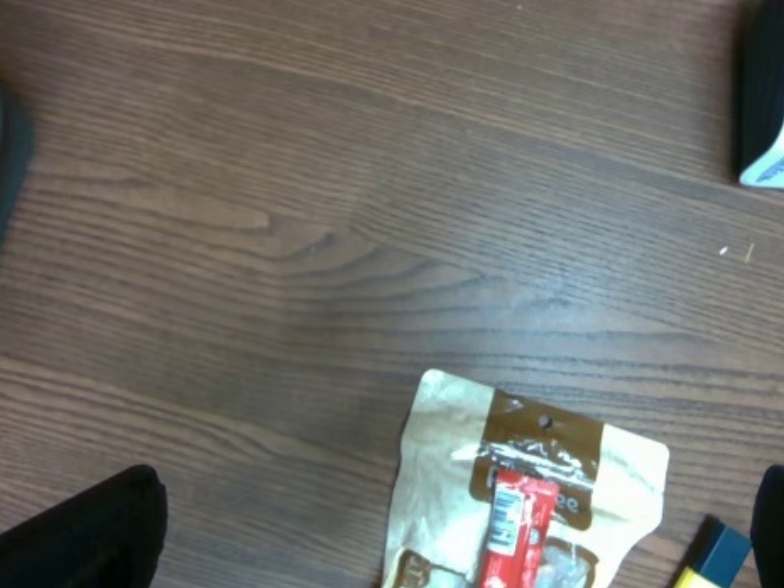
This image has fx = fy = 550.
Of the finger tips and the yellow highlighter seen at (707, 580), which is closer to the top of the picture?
The finger tips.

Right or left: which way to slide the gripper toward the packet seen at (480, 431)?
Right.

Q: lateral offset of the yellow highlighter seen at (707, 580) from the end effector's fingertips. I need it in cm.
Right: 14.7 cm.

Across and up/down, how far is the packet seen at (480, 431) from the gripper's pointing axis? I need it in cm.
Right: 1.6 cm; down: 13.2 cm.

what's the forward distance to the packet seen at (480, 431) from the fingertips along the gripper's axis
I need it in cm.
~18.1 cm.

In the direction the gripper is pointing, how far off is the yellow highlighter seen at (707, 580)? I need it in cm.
~14.2 cm.

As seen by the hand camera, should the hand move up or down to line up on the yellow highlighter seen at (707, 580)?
Down.

